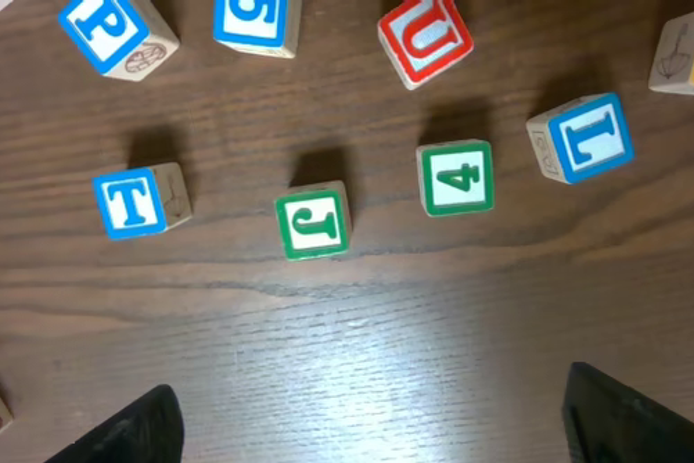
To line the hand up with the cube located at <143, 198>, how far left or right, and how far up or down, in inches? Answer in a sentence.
The move is 3.9 in to the left and 0.2 in up.

